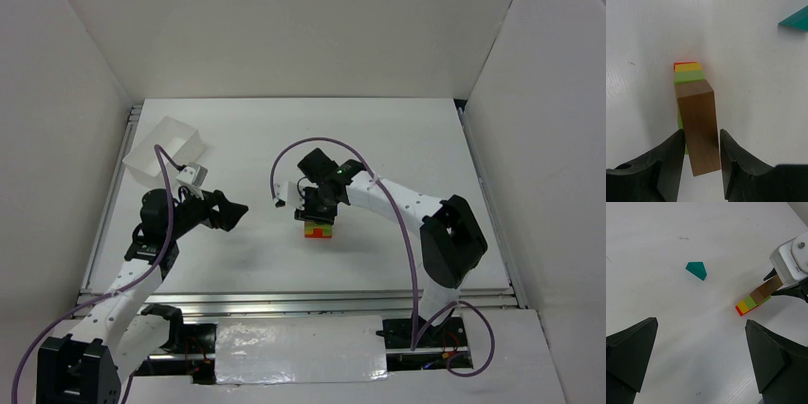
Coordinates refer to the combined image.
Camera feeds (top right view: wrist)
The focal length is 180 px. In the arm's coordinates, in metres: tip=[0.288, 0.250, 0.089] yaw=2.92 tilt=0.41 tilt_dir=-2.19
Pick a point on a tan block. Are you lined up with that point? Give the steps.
Tan block: pixel (697, 125)
Spot straight below the gripper: (701, 133)
Offset right in the picture ≈ -0.004 m
Offset up in the picture ≈ 0.016 m
Picture right, in the arm's axes = (cos(yaw), sin(yaw)) = (cos(2.92), sin(2.92)) = (-0.976, 0.220)
Picture up, in the arm's axes = (-sin(yaw), cos(yaw)) = (-0.220, -0.976)
Move = offset right × picture right + offset up × picture up = -0.004 × (-0.976, 0.220) + 0.016 × (-0.220, -0.976) = (0.000, -0.016) m
New position = tip + move = (0.288, 0.250) + (0.000, -0.016) = (0.288, 0.234) m
Distance to move = √(0.000² + (-0.016)²) = 0.016 m
Lined up (within 0.02 m)? 0.016 < 0.02, so yes
